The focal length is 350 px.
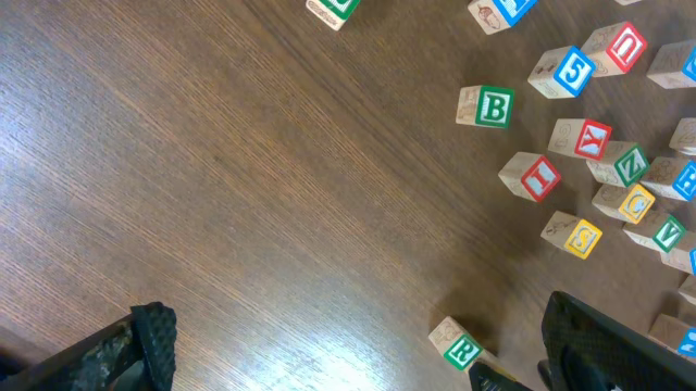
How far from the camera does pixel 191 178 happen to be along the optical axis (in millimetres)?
271

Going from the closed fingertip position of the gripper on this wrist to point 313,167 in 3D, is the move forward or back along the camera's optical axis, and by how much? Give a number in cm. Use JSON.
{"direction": "forward", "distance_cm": 19.3}

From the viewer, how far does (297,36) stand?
265 millimetres

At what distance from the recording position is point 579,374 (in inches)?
3.12

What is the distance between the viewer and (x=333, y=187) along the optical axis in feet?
0.968

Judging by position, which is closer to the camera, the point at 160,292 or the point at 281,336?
the point at 160,292

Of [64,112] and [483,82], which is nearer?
[64,112]

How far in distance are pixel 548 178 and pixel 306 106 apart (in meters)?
0.212

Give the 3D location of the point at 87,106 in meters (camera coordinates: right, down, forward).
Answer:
(-0.184, -0.063, 0.246)

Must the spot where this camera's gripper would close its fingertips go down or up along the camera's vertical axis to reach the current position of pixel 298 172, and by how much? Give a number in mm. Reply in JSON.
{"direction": "up", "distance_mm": 54}

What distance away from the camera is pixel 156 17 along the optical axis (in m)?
0.243

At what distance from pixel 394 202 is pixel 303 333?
144 mm

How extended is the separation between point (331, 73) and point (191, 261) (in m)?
0.187

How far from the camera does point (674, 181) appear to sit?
0.329 m

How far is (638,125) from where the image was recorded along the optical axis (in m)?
0.344

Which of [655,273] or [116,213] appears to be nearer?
[116,213]

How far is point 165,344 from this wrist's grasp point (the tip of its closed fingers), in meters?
0.045

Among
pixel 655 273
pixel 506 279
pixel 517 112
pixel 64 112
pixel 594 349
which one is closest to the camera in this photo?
pixel 594 349

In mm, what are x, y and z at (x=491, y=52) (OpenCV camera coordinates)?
(121, -122, 298)

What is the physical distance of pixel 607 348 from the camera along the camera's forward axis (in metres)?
0.069

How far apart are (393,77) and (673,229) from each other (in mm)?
314

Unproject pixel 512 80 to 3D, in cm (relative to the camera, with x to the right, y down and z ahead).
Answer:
(14.3, -10.1, 30.7)

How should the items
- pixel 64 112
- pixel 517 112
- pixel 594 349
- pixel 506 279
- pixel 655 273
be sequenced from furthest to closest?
pixel 655 273
pixel 506 279
pixel 517 112
pixel 64 112
pixel 594 349

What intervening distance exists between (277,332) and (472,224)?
8.00 inches

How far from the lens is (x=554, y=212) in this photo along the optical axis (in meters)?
0.345

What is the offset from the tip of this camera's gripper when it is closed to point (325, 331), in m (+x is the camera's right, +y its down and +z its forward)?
(-0.020, 0.090, 0.228)

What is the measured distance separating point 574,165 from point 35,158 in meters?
0.449
